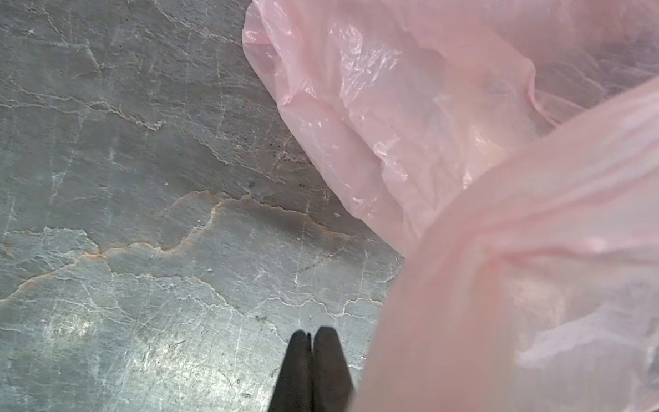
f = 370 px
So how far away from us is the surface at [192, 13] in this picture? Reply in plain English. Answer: The camera is 19 cm from the surface at [192, 13].
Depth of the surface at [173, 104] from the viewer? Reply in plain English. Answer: The surface at [173, 104] sits about 19 cm away.
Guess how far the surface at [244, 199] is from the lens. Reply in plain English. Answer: 21 cm from the camera.
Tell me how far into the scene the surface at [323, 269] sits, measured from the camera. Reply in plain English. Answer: Estimated at 22 cm.
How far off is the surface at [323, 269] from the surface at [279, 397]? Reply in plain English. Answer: About 15 cm, straight-line.
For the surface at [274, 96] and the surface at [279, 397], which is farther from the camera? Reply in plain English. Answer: The surface at [274, 96] is further away.
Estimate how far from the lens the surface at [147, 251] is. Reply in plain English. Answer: I'd say 19 cm.
